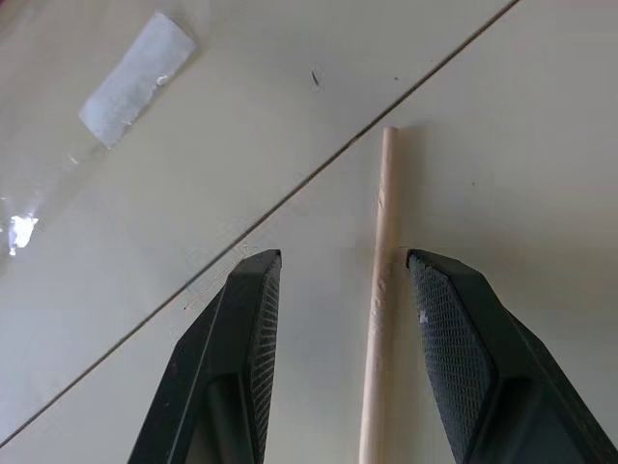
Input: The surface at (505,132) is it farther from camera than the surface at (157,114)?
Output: No
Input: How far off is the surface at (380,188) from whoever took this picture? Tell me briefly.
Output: Measured from the camera, the surface at (380,188) is 0.115 m away.
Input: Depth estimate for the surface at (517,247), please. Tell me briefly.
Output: Relative to the camera, the surface at (517,247) sits at a depth of 0.100 m.
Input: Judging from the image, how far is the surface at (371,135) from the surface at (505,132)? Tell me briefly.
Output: The distance from the surface at (371,135) to the surface at (505,132) is 0.038 m.
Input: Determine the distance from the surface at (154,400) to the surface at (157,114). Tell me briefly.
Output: Taking depth into account, the surface at (154,400) and the surface at (157,114) are 0.114 m apart.
